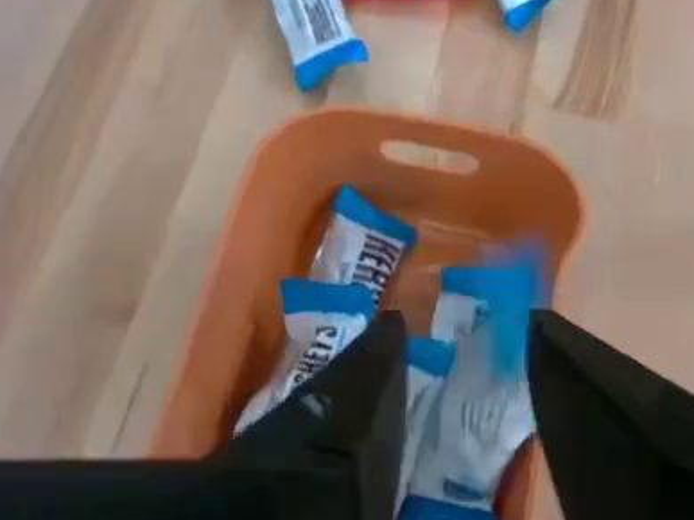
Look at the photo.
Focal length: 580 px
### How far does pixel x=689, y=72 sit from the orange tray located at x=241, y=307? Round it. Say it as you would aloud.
twenty-two centimetres

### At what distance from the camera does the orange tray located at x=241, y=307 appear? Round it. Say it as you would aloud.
nineteen centimetres

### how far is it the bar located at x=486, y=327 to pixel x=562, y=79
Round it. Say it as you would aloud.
thirteen centimetres

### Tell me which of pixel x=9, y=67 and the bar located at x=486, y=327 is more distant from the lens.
pixel x=9, y=67

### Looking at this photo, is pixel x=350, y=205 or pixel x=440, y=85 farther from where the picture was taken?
pixel x=440, y=85

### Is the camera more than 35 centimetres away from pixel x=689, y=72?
no

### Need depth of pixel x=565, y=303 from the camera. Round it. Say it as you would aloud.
twenty-one centimetres

